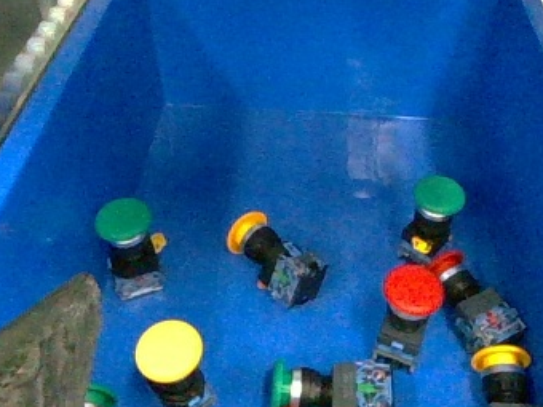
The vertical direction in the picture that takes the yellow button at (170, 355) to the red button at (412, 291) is up.
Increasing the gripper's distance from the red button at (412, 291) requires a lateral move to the left.
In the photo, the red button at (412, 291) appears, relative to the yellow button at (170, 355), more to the right.
